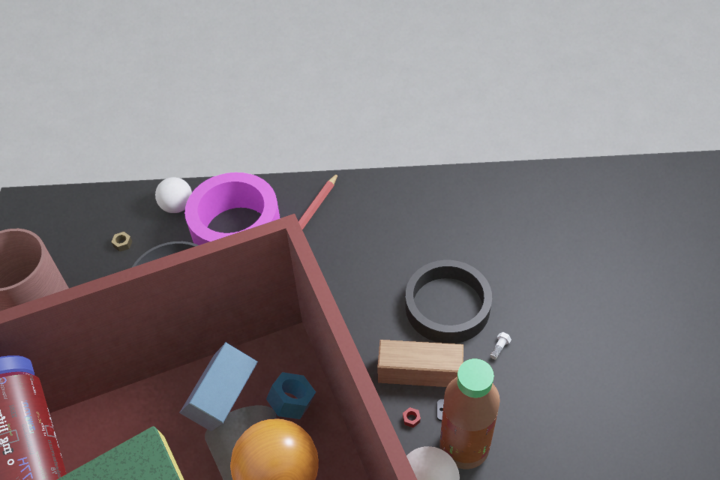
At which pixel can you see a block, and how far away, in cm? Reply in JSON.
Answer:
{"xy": [418, 363], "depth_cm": 83.7}

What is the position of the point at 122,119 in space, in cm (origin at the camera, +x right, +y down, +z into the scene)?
(-62.2, -31.5, 219.6)

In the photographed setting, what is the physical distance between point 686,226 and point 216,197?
549 mm

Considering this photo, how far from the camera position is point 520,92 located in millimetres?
2204

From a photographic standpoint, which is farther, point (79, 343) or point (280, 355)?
point (280, 355)

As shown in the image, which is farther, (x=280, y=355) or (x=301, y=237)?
(x=280, y=355)

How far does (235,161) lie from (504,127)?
0.684 metres

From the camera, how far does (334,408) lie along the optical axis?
2.778ft

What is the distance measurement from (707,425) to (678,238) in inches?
9.09

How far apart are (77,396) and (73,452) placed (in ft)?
0.185

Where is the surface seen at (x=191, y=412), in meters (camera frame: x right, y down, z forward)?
(-0.149, 0.153, 0.741)

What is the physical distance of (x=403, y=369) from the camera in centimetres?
83.6

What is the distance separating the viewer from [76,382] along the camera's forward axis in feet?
2.733

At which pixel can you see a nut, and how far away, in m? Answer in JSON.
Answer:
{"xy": [294, 388], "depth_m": 0.824}

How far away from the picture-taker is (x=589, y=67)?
2.253 metres

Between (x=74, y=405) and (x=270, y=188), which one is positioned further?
(x=270, y=188)

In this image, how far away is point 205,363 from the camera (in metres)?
0.883

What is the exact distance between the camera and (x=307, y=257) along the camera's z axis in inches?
29.71

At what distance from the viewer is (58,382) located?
82.0 centimetres
